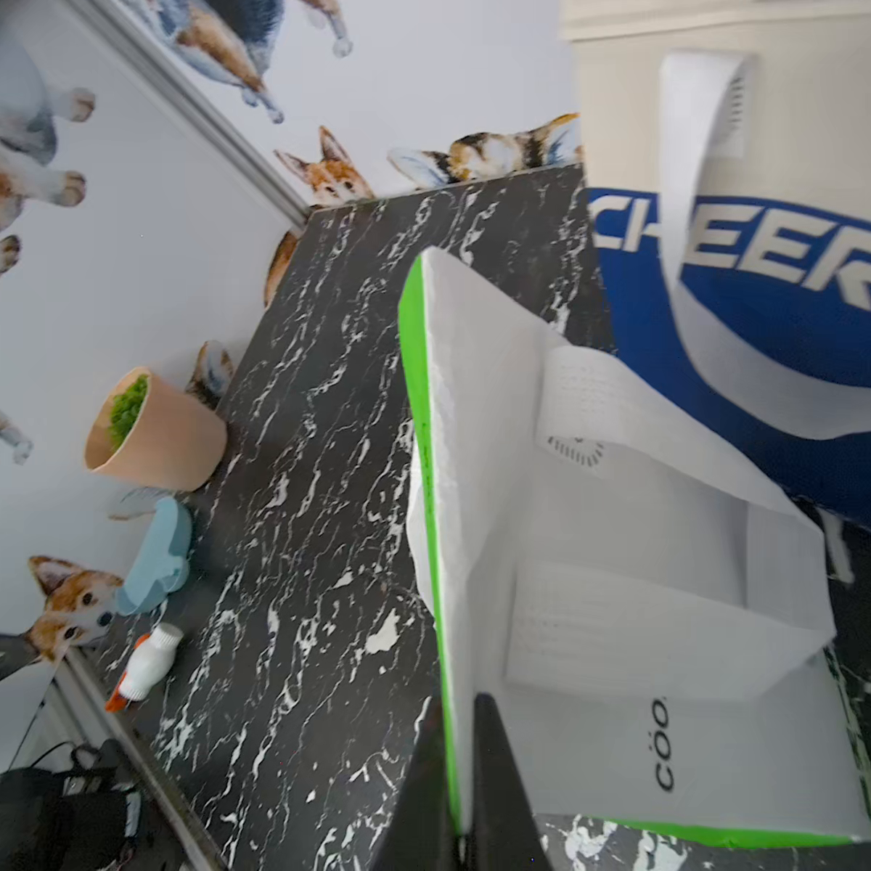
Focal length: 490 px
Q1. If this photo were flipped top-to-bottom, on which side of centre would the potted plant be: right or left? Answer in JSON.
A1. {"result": "left"}

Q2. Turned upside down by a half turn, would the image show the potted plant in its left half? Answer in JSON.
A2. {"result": "no"}

